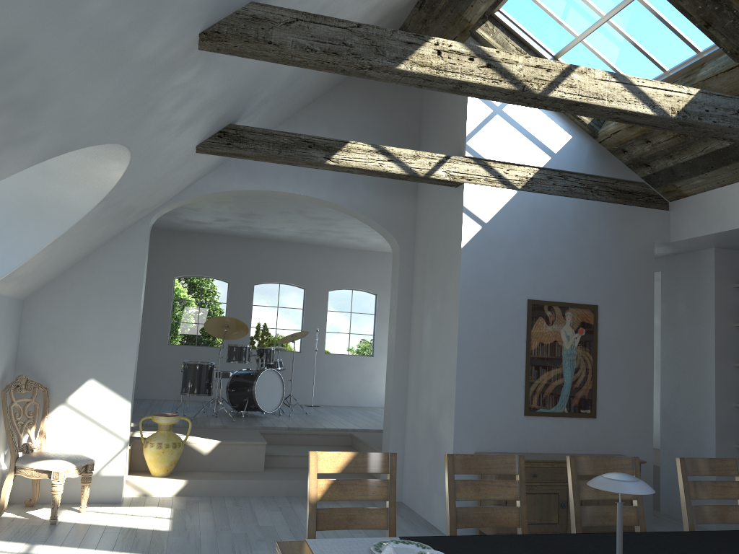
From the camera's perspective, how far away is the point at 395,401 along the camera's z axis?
673 centimetres

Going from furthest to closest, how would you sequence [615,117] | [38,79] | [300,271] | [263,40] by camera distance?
1. [300,271]
2. [615,117]
3. [263,40]
4. [38,79]

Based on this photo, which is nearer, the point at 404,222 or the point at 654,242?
the point at 654,242

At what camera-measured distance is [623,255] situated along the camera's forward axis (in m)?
6.16

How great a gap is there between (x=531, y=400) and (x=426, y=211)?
220 centimetres

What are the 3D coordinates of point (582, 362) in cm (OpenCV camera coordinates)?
(197, 79, 592)

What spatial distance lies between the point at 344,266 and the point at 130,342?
6291 millimetres

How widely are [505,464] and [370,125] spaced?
14.5 feet

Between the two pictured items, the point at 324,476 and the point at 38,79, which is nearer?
the point at 38,79

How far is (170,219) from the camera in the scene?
10281 mm

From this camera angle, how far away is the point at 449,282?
19.4 ft

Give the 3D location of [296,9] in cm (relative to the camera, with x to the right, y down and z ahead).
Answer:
(-45, -166, 396)

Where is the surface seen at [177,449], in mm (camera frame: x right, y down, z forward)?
(-1926, 1730, 6433)

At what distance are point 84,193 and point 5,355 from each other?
180 cm

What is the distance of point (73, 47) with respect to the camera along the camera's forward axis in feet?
8.53

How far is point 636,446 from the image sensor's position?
5998mm

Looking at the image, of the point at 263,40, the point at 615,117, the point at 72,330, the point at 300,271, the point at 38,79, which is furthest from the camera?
the point at 300,271

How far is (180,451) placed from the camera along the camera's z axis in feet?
21.3

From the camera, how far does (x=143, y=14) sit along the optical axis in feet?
8.99

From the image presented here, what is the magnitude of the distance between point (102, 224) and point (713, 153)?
521 cm

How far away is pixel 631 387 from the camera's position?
6.04 meters

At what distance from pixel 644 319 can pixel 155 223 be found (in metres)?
7.86

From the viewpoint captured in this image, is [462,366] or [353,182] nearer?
[462,366]
